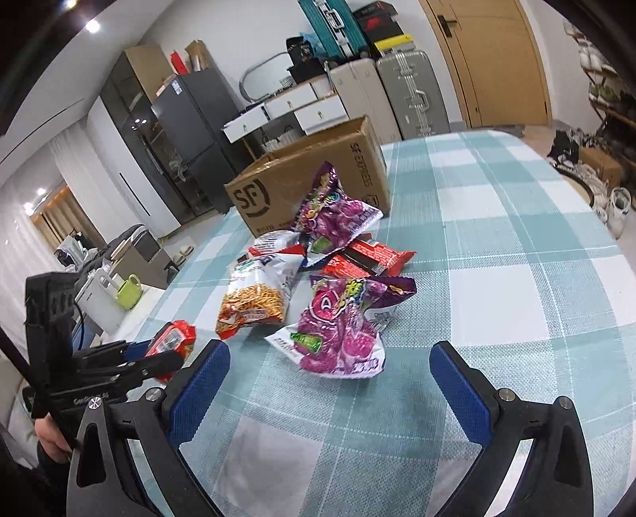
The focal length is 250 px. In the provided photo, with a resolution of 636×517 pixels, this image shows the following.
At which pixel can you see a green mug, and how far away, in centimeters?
[128, 296], 70.3 centimeters

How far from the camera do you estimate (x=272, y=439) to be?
139 mm

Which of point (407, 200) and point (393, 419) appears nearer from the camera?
point (393, 419)

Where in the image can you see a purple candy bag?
(341, 326)

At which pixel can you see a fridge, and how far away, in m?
(186,132), 1.705 m

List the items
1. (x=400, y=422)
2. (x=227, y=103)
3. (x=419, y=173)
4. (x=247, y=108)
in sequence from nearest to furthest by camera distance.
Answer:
(x=400, y=422) < (x=419, y=173) < (x=247, y=108) < (x=227, y=103)

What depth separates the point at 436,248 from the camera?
0.679ft

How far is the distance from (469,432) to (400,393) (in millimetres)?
74

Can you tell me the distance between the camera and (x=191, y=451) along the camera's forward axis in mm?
146

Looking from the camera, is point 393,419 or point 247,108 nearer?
point 393,419

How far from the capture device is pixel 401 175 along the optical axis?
0.342 metres

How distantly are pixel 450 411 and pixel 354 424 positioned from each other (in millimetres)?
59

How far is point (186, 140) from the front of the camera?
1.776 metres

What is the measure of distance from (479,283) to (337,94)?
1.720 meters

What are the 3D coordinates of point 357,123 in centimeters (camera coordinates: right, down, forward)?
(4.4, -23.4, 32.3)

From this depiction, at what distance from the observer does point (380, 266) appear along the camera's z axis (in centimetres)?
18.6

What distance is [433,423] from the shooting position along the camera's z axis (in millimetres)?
111

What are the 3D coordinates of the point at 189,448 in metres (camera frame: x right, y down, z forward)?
(-0.125, 0.155, 0.149)

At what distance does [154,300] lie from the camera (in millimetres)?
669

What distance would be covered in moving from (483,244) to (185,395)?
23.2 cm
